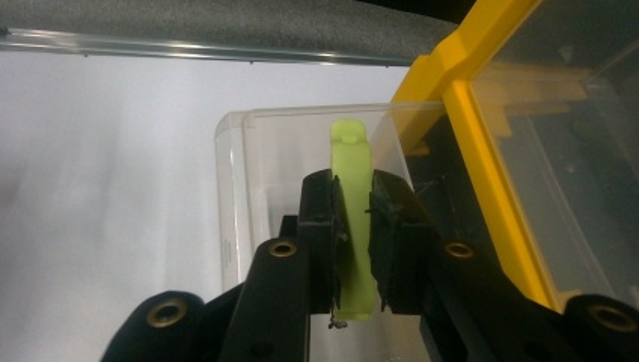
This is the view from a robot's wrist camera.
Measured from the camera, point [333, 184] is 9.0 cm away.
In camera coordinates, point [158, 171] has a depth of 22.6 cm.
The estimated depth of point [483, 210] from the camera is 12.8 cm.
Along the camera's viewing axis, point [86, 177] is 21.6 cm out.
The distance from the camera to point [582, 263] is 9.8 cm.
